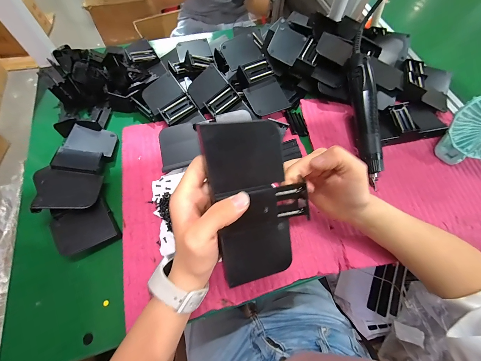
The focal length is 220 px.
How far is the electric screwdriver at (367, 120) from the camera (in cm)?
37.7
